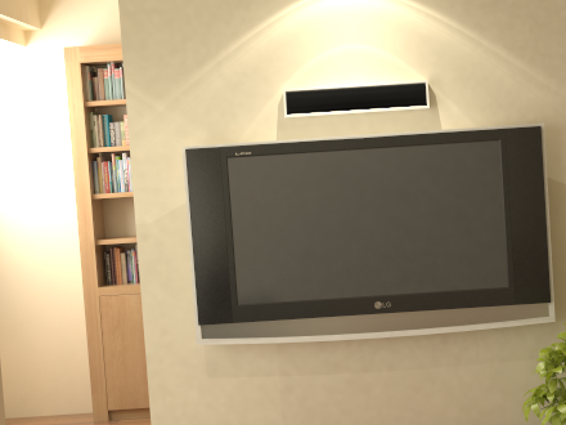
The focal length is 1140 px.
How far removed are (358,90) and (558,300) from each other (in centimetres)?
113

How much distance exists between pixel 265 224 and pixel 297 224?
4.8 inches

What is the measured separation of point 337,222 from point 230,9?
0.92 metres

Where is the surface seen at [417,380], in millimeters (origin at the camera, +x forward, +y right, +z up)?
(4451, 529, -660)

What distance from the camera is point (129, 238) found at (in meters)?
7.55

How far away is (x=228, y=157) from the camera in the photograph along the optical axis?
4361 millimetres

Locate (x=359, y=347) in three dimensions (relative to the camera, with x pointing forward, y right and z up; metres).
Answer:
(4.47, 0.30, -0.53)

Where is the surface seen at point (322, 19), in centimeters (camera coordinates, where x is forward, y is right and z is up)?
(442, 15, 74)

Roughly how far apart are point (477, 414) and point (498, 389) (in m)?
0.13

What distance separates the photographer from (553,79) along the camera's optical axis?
14.3 ft

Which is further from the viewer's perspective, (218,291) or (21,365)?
(21,365)

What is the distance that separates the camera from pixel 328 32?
4419 millimetres

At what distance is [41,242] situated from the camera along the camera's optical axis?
788 centimetres

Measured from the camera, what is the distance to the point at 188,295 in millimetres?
4516

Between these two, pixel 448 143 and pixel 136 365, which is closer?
pixel 448 143

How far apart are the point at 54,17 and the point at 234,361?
4017mm

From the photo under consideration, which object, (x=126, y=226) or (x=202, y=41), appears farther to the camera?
(x=126, y=226)

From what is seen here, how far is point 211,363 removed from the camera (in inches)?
178

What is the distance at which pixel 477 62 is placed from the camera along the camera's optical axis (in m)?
4.37

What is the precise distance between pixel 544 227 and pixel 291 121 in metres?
1.06

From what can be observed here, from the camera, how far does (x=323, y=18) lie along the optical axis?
4418mm
